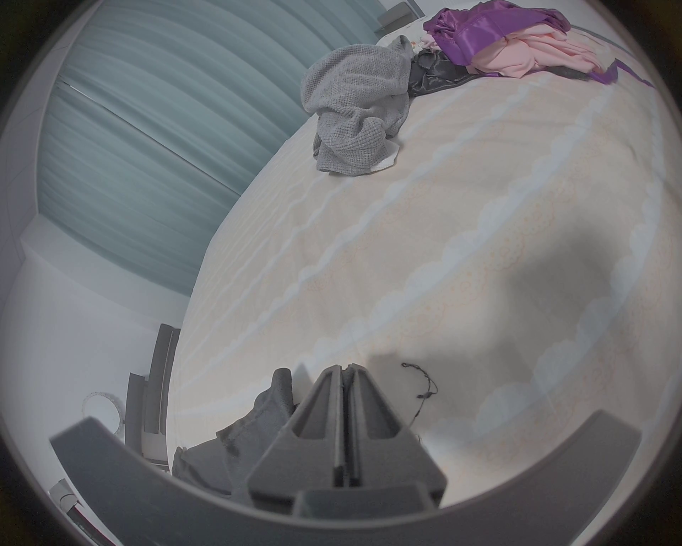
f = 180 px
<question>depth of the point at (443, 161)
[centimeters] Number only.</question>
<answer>12.4</answer>
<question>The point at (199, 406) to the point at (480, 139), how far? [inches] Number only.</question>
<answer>21.9</answer>
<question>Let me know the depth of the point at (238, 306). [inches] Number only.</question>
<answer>10.7</answer>
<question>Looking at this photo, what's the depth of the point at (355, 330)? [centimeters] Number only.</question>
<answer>11.8</answer>
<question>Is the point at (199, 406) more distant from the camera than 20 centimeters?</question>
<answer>Yes</answer>
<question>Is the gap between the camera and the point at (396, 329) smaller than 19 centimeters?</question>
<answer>Yes</answer>
